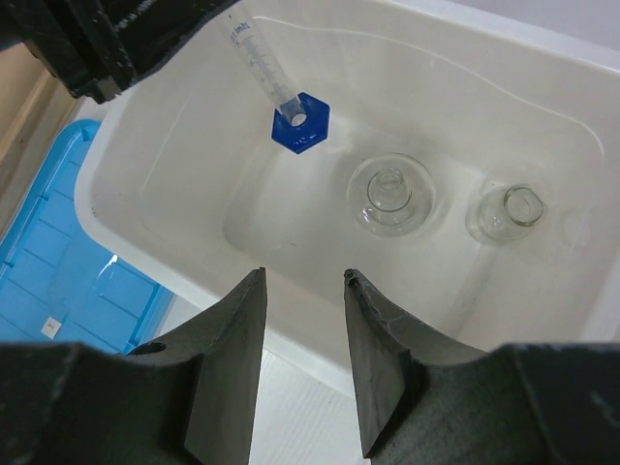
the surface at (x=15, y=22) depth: 4.9 inches.
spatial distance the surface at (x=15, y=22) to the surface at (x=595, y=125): 11.6 inches.
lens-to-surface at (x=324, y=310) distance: 15.2 inches.
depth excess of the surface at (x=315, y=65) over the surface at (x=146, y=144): 2.0 inches.
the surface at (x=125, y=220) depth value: 11.0 inches.
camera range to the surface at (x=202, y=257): 12.6 inches.
